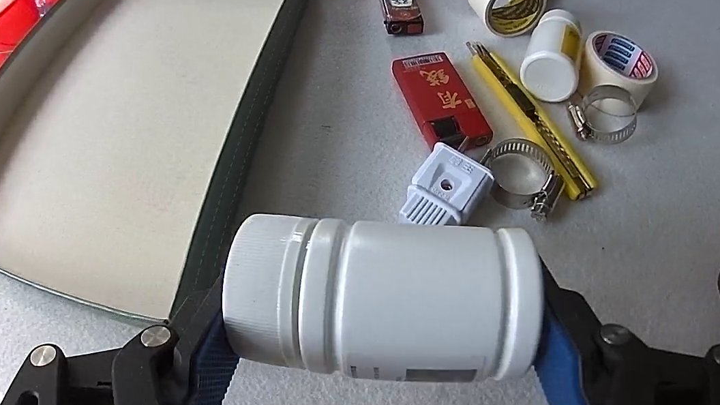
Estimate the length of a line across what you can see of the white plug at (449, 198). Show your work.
Actual size ≈ 3.0 cm
Endpoints: (412, 177), (472, 211)
Size in pixels = √((472 − 412)² + (211 − 177)²) = 69 px
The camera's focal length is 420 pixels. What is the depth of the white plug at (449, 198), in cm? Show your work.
Distance = focal length × actual size ÷ size in pixels = 420 × 3.0 ÷ 69 = 18.3 cm
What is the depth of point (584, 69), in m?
0.232
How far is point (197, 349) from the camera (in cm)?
7.2
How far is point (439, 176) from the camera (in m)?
0.182
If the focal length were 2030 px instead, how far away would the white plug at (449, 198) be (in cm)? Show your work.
Distance = focal length × actual size ÷ size in pixels = 2030 × 3.0 ÷ 69 = 88.3 cm
